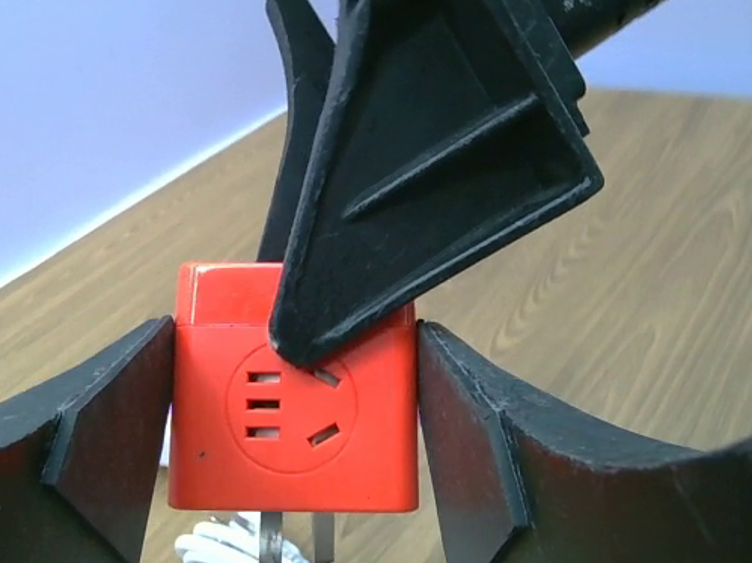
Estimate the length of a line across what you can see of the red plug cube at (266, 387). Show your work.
Real size ~ 5.7 cm
Edges: (175, 386), (414, 389)
Apparent size = sqrt((414 - 175)**2 + (389 - 386)**2) = 239 px
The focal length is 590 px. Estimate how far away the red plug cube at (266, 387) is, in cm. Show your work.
Depth = focal length * real size / apparent size = 590 * 5.7 / 239 = 14.1 cm
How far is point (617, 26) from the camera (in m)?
0.182
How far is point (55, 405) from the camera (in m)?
0.090
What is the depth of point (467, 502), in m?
0.101
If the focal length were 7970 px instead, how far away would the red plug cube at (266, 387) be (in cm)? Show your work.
Depth = focal length * real size / apparent size = 7970 * 5.7 / 239 = 190.1 cm
